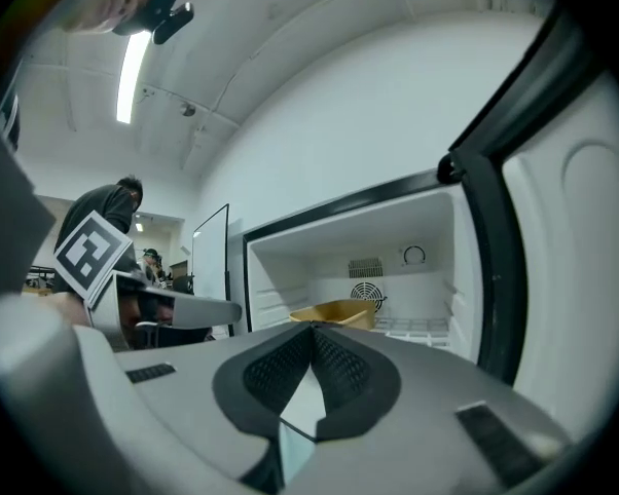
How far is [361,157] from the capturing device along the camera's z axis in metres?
0.65

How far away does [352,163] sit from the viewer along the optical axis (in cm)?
68.2

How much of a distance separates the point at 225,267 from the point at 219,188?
1184 millimetres

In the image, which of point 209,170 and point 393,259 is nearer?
point 393,259

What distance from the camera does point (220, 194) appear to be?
1.68 m

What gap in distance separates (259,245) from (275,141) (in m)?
1.15

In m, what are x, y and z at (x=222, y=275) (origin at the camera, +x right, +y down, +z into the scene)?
(-0.694, 0.227, 1.139)

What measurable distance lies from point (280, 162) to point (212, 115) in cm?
147.2

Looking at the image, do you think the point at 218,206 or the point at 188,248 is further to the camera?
the point at 188,248

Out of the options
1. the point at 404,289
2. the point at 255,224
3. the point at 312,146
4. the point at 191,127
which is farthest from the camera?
the point at 191,127

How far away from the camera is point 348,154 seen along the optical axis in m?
0.70

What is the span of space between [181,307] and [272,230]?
0.657 feet

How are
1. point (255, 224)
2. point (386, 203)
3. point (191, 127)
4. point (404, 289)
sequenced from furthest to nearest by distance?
point (191, 127)
point (255, 224)
point (404, 289)
point (386, 203)

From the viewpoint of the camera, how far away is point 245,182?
1306mm

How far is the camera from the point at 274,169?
104.8 cm

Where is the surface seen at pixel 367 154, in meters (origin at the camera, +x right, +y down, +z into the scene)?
(0.270, -0.435, 0.635)

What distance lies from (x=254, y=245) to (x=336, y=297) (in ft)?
0.85

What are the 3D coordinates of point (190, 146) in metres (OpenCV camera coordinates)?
(-1.910, -1.624, 1.868)

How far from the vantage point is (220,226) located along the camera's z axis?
4.046 feet

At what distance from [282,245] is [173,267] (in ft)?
14.38

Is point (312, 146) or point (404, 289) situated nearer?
point (404, 289)

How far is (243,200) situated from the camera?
4.226ft

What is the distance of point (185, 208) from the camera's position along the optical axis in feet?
7.71
